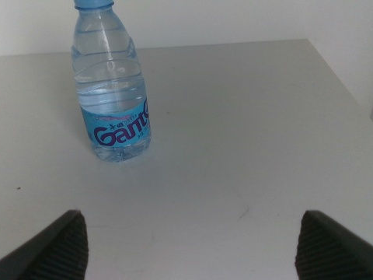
Question: When you look at this picture and think about how far things are from the camera, which would you say is nearer, the table at (x=253, y=125) or the surface at (x=136, y=102)?
Answer: Out of the table at (x=253, y=125) and the surface at (x=136, y=102), closest to the camera is the surface at (x=136, y=102).

Question: When you look at this picture and think about how far things are from the camera, which would you say is nearer, the surface at (x=39, y=112) or the surface at (x=176, y=141)?
Answer: Out of the surface at (x=39, y=112) and the surface at (x=176, y=141), closest to the camera is the surface at (x=176, y=141).

Question: When you look at this picture and think about how far things are from the camera, which would you say is nearer, the surface at (x=105, y=163) or the surface at (x=264, y=231)?
Answer: Out of the surface at (x=105, y=163) and the surface at (x=264, y=231), closest to the camera is the surface at (x=264, y=231).

